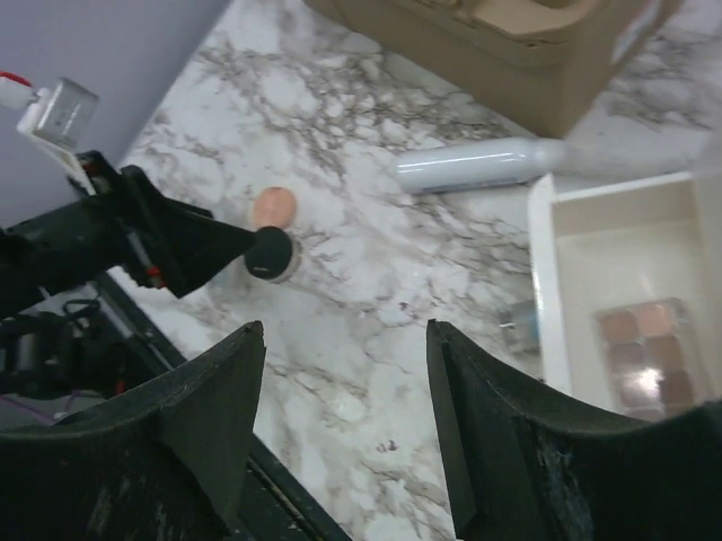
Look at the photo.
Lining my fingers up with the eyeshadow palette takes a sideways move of 7.5 inches to the right.
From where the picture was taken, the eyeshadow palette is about 11.3 inches away.
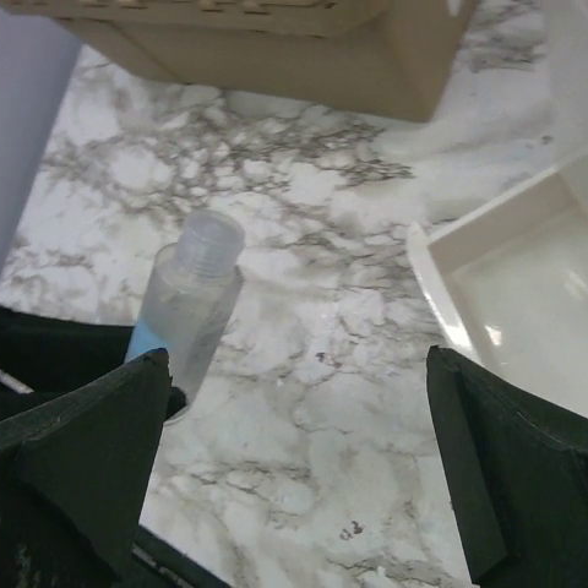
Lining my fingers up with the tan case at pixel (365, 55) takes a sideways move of 1.5 inches to the right.
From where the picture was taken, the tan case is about 12.8 inches away.
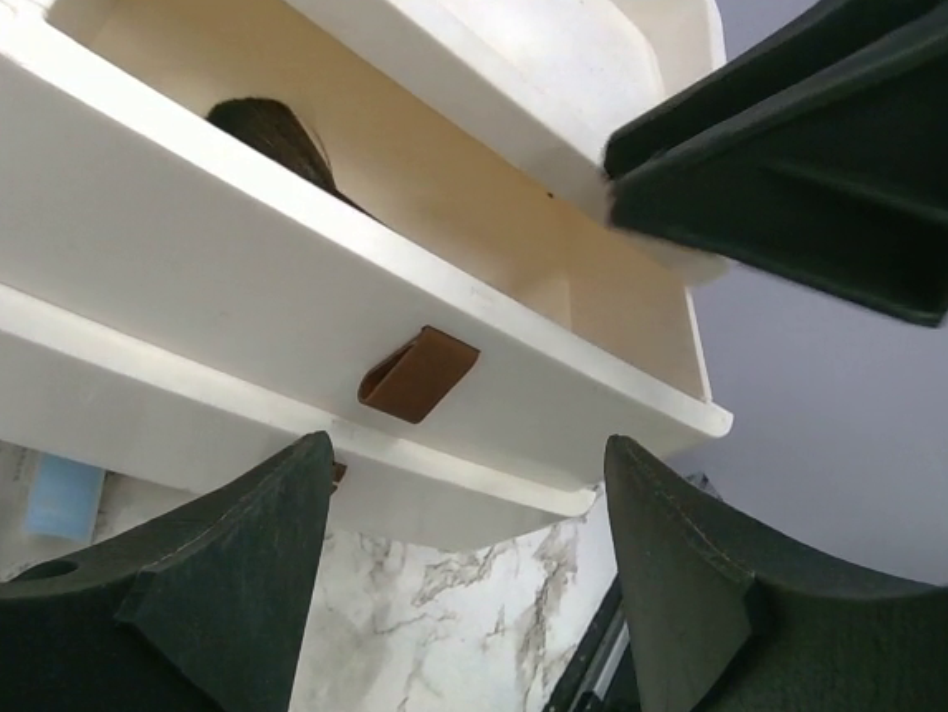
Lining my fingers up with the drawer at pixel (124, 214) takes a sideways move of 3.1 inches to the left.
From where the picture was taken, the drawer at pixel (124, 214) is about 5.9 inches away.
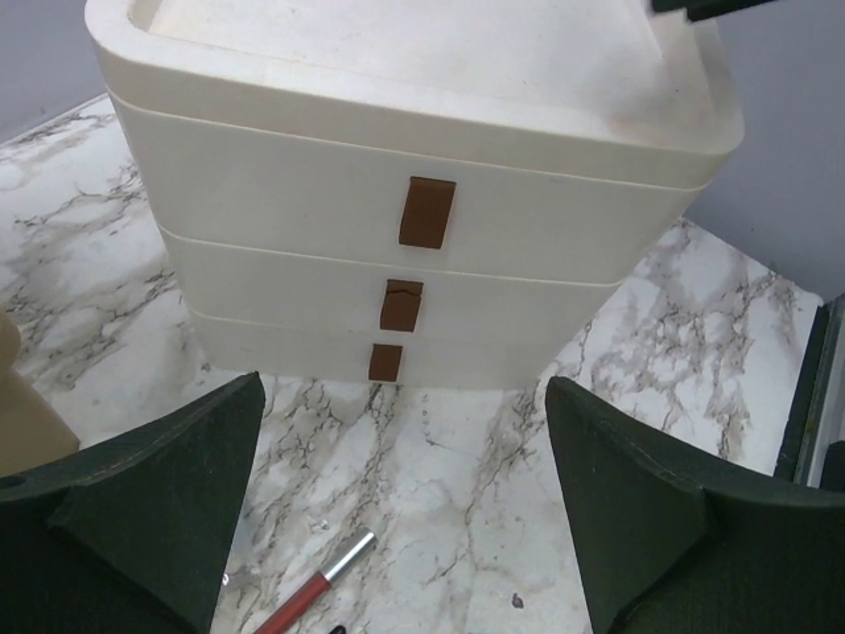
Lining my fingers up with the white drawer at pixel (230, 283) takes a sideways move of 4.1 inches to the left.
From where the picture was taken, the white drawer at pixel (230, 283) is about 11.5 inches away.
